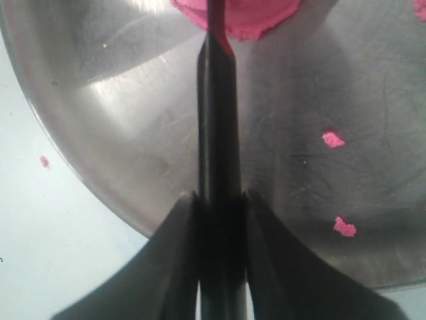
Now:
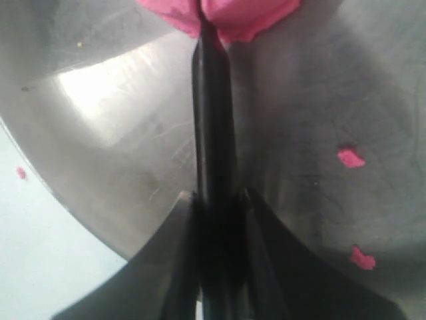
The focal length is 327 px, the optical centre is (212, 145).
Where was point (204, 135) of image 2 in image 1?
moved
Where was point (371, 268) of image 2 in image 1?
[352, 235]
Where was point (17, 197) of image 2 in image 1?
[39, 183]
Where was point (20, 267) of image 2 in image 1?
[37, 250]
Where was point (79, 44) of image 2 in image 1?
[104, 45]
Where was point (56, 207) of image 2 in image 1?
[74, 192]
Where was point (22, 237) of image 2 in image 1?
[40, 221]
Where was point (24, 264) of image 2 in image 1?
[40, 247]
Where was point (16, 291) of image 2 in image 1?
[31, 274]
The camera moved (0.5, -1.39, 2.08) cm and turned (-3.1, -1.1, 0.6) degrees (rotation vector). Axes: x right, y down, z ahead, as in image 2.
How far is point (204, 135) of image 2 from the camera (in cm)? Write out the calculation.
Same point in image 1: it moved, so can't triangulate
Depth by eye ≈ 9.8 cm
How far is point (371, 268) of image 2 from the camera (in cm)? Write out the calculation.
Same point in image 1: (352, 235)
Lens distortion: small
Corrected for the turn = (352, 235) rotated by (3.1, 1.1, -0.6) degrees = (358, 215)
Parallax in y = 215 − 268 = -53 px
Pixels from centre = 215 − 145 = 70 px
Depth = (focal length × move down − pixels from centre × move ahead) / parallax = (327 × (-1.39) − 70 × 2.08) / (-53) = (-454.53 − 145.6) / (-53) = -600.13 / (-53) = 11.3 cm
